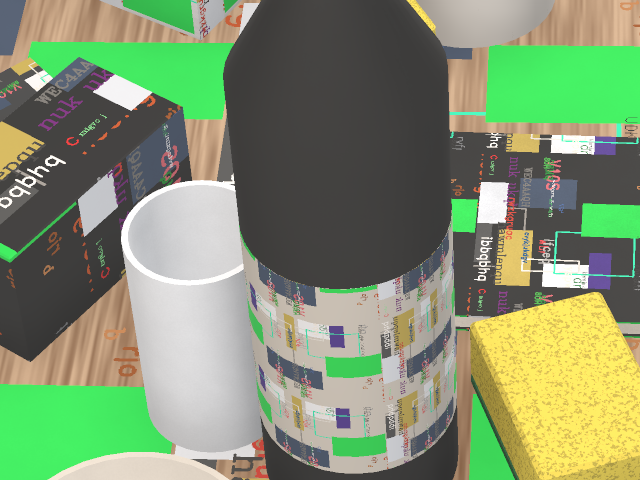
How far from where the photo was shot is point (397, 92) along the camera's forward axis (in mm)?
950

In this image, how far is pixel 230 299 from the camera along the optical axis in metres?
1.083

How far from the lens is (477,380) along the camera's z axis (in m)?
1.155

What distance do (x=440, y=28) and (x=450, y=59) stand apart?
17 millimetres

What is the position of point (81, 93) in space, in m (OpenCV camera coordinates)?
(-0.116, -0.071, 1.223)

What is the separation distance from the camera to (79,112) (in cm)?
121.3

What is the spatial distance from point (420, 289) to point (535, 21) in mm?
360

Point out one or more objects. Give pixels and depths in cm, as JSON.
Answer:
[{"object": "box", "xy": [76, 194], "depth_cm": 117.3}]

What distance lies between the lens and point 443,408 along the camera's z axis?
108.6cm

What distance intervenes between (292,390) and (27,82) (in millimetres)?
299

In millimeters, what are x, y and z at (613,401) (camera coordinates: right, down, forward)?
(129, 71, 1105)

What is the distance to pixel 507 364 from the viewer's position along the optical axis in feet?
3.687

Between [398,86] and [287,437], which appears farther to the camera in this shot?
[287,437]

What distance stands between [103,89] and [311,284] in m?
0.259

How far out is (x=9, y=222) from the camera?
116.2 cm

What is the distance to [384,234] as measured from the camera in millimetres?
986

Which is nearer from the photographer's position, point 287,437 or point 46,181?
point 287,437

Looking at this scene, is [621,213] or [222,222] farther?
[621,213]
